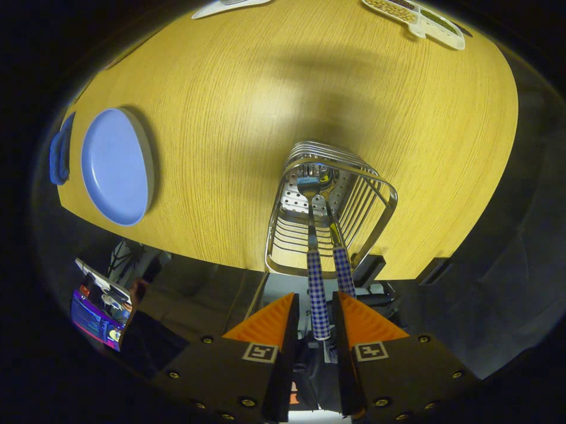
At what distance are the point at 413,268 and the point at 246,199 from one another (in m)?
0.378

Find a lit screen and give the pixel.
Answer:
[95, 318]

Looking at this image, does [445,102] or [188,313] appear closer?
[445,102]

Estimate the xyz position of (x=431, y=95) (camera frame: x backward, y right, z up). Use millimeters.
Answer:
(-153, 185, 188)

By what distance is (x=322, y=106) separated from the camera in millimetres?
195

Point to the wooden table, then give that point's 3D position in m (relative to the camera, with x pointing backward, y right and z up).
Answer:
(267,99), at (-0.196, -0.026, 0.155)

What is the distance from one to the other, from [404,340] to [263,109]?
0.878 feet

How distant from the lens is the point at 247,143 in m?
0.232

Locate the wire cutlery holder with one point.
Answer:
(329, 203)

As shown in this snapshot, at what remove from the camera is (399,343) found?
0.169 ft

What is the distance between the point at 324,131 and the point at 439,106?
0.577 ft

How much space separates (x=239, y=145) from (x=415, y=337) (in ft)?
0.885

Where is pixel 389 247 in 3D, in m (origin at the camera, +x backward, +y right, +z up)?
(-0.309, 0.193, -0.075)

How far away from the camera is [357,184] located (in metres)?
0.238

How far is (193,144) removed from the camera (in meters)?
0.238

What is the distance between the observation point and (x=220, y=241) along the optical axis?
328 mm

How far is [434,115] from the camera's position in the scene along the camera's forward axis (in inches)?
6.66

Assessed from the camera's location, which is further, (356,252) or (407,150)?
(356,252)

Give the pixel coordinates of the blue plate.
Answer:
(113, 168)

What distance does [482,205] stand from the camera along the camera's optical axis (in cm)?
22.0

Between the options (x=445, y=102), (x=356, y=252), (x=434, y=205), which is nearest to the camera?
(x=445, y=102)
